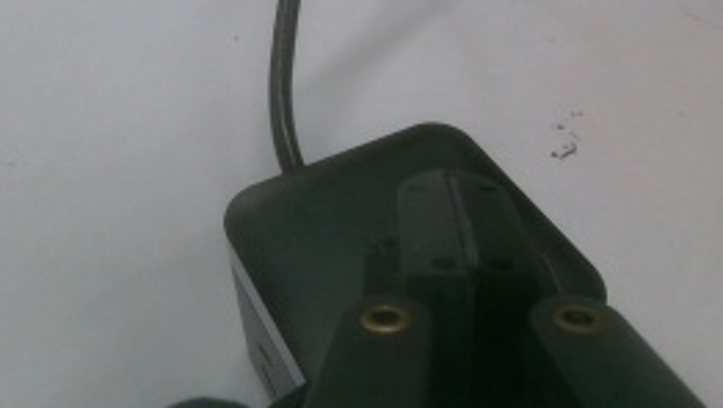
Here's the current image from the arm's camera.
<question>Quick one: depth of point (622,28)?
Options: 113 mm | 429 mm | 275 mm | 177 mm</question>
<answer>275 mm</answer>
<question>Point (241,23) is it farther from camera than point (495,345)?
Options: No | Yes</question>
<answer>Yes</answer>
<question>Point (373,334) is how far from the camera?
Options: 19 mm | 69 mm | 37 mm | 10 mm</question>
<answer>69 mm</answer>
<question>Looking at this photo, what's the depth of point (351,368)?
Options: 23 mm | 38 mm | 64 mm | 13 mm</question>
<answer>64 mm</answer>
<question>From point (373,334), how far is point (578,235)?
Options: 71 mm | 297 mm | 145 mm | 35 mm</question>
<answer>145 mm</answer>
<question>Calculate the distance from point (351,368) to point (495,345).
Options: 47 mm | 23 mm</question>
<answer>23 mm</answer>
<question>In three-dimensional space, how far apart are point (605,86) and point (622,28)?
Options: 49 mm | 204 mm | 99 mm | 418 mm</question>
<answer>49 mm</answer>
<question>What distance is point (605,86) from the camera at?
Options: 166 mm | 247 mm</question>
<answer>247 mm</answer>
